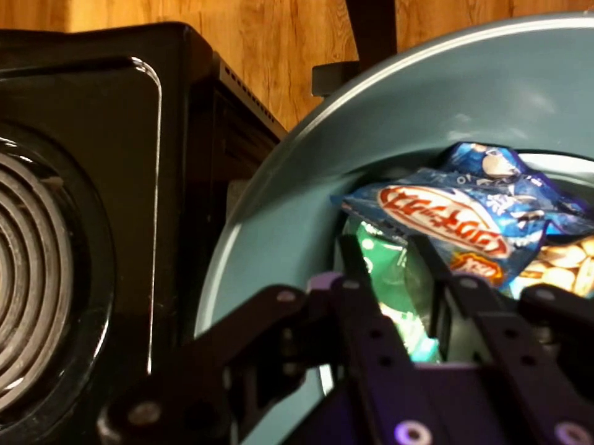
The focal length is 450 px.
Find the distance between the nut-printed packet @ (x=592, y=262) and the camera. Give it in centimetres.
21.8 centimetres.

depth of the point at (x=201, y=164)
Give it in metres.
0.313 metres.

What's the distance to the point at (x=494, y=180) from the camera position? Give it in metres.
0.239 metres.

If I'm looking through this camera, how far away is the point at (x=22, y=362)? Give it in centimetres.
29.7 centimetres.

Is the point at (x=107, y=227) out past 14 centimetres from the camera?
Yep.

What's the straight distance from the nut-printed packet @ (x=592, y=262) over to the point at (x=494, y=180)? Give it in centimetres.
6.1 centimetres.

